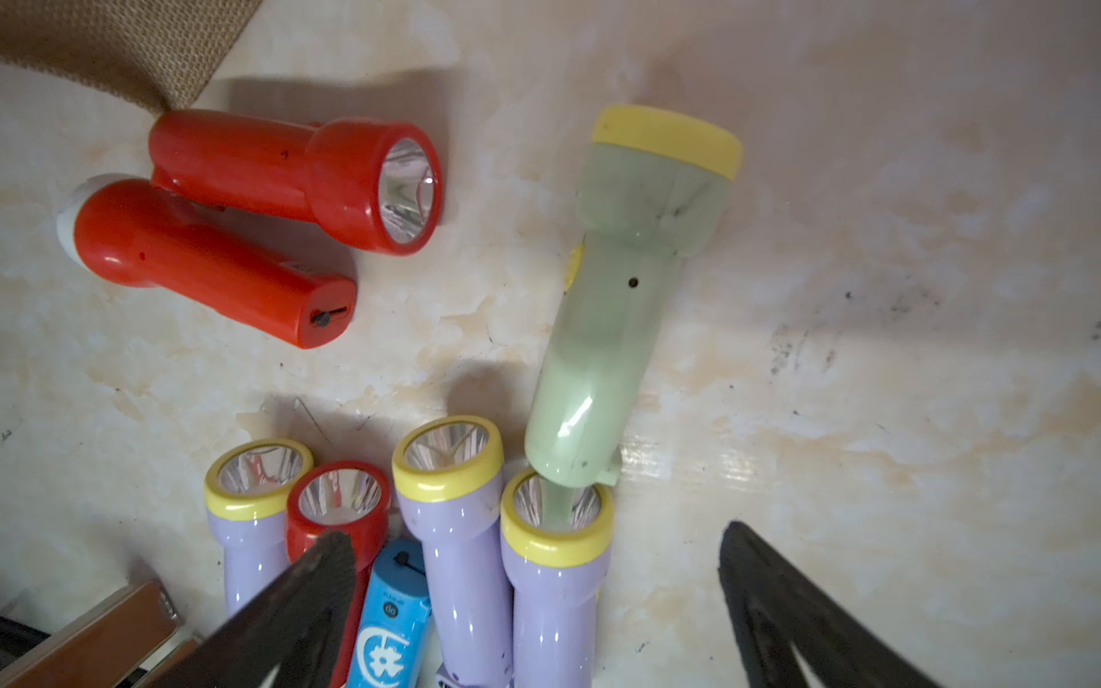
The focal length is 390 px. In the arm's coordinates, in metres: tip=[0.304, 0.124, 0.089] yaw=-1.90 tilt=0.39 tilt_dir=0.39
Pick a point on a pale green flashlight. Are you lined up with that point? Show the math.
Pale green flashlight: at (613, 309)
Spot straight below the gripper: (572, 457)
Error right in the image ≈ 0.013 m
Error up in the image ≈ 0.052 m
Image right, in the arm's axes = (cos(yaw), sin(yaw)) = (cos(-1.90), sin(-1.90)) = (-0.323, -0.946)
Image up, in the arm's axes = (-sin(yaw), cos(yaw)) = (0.946, -0.323)
Move = error right × image right + error up × image up = 0.013 × (-0.323, -0.946) + 0.052 × (0.946, -0.323) = (0.045, -0.029) m
New position = tip + move = (0.304, 0.124) + (0.045, -0.029) = (0.349, 0.095) m
Distance to move = √(0.045² + (-0.029)²) = 0.054 m
Lined up (within 0.02 m)? 0.054 ≥ 0.02, so no
